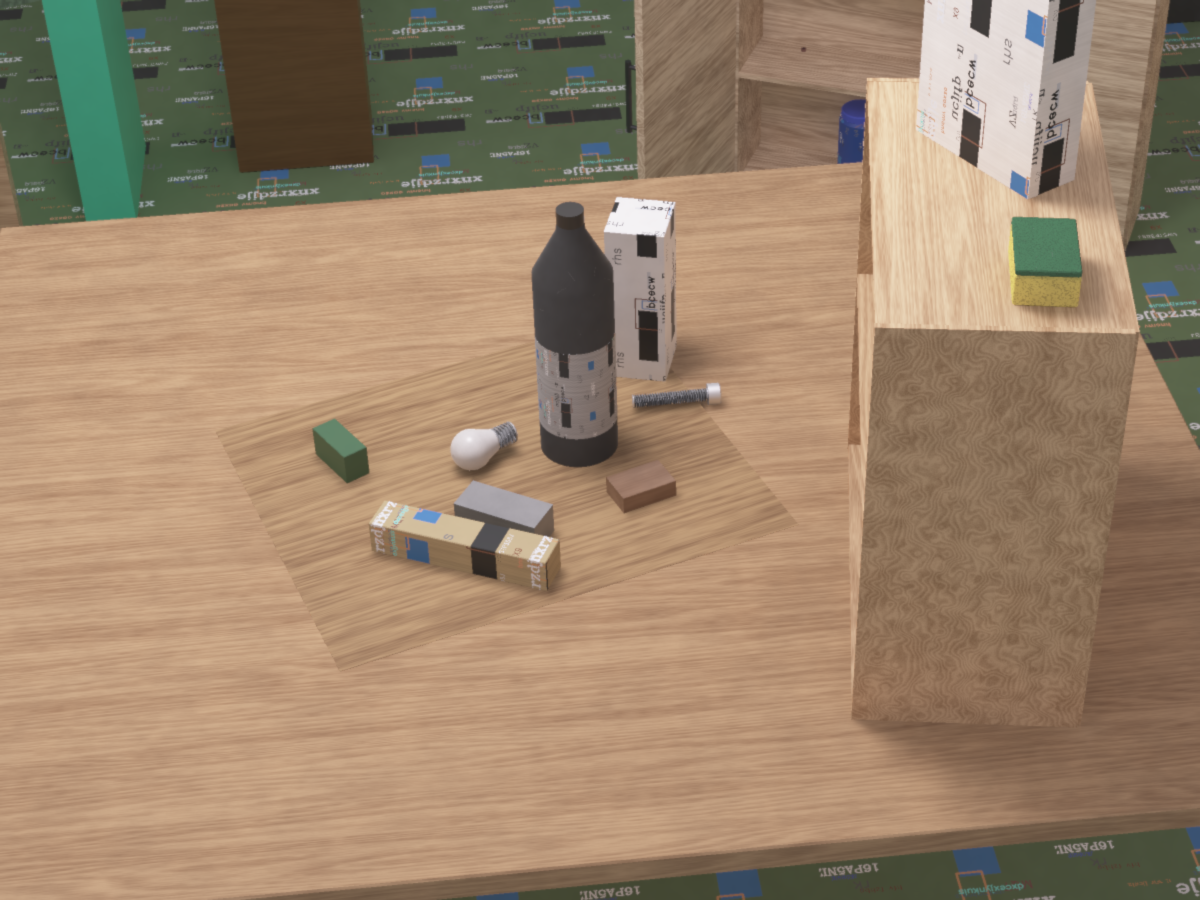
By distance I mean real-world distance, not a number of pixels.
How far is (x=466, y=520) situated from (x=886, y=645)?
0.497 m

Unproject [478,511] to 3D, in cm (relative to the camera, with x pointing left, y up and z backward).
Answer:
(13.0, -6.6, -237.6)

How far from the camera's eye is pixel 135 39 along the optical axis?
15.764ft

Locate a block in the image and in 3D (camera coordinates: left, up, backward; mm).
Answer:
[505, 509], at (101, -64, -2377)

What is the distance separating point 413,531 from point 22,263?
2.644ft

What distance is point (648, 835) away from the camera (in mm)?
2059

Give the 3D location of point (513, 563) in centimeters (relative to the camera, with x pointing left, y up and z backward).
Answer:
(9.0, -11.8, -232.0)

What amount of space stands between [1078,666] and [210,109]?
2896mm

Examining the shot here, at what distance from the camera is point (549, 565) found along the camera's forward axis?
2.317 m

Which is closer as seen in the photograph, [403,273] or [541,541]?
[541,541]

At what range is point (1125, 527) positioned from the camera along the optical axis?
238.3 centimetres

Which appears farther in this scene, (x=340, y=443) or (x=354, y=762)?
(x=340, y=443)

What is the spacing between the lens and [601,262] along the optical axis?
2.358 meters

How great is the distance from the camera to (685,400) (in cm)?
256.4

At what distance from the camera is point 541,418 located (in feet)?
8.137

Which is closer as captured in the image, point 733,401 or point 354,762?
point 354,762

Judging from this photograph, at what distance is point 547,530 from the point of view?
2.386 metres

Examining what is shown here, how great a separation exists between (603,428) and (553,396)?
7.2cm

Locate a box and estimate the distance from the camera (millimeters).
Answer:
(643, 286), 2533 millimeters
